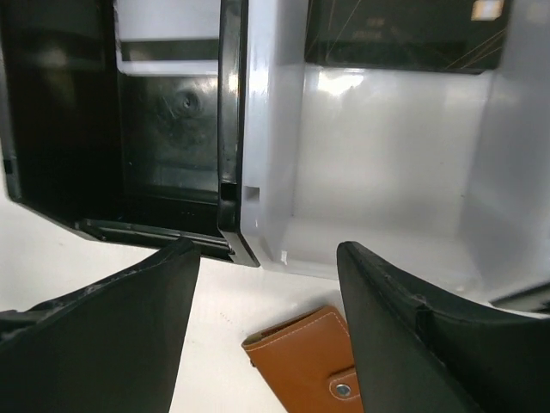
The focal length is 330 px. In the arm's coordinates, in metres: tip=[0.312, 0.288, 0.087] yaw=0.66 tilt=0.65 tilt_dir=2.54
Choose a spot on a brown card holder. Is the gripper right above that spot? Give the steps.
Brown card holder: at (302, 356)
Spot straight below the gripper: (272, 245)
Offset right in the image: about 0.008 m
Offset up in the image: about -0.095 m
Image right, in the arm's axes = (cos(yaw), sin(yaw)) = (cos(0.66), sin(0.66)) = (0.790, 0.613)
Image up, in the arm's axes = (-sin(yaw), cos(yaw)) = (-0.613, 0.790)
Move = offset right * image right + offset up * image up = 0.008 * (0.790, 0.613) + (-0.095) * (-0.613, 0.790) = (0.065, -0.070) m
Target = tip + move = (0.312, 0.288) + (0.065, -0.070) = (0.377, 0.218) m
Length of the move = sqrt(0.065^2 + (-0.070)^2) = 0.096 m
Lined up (within 0.02 m)? 0.096 >= 0.02, so no
